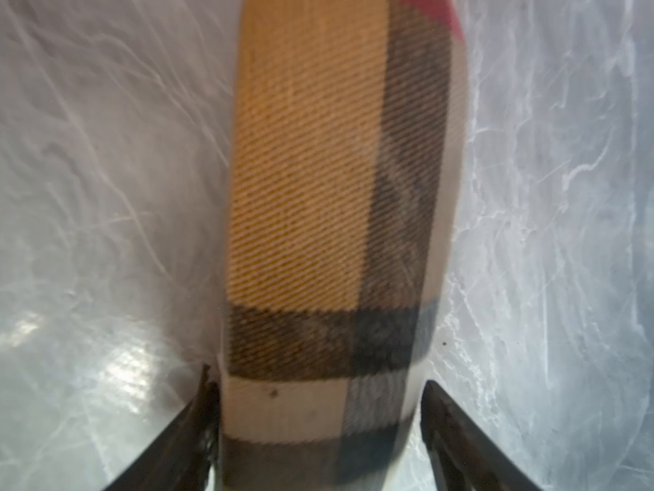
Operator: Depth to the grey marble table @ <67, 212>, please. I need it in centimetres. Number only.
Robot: 7.7
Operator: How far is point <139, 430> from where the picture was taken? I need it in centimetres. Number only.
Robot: 9.3
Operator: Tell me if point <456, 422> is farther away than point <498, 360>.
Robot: no
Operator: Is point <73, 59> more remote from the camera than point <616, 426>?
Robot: no
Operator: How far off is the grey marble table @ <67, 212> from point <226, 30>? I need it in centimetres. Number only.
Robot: 6.8
